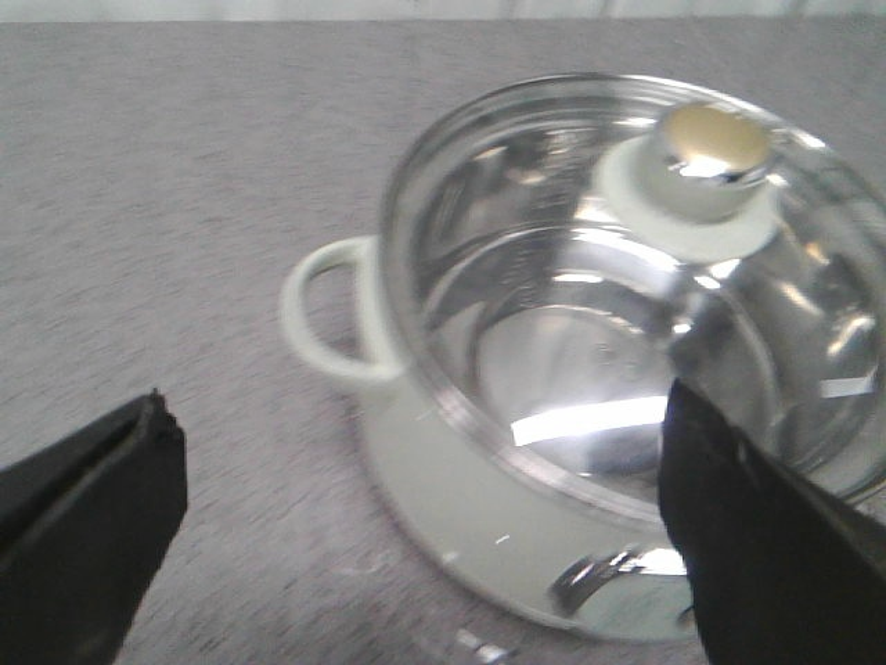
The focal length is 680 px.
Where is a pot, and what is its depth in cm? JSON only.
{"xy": [595, 238], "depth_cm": 38.9}
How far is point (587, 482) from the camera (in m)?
0.221
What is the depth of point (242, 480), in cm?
35.1
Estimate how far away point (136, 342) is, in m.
0.398
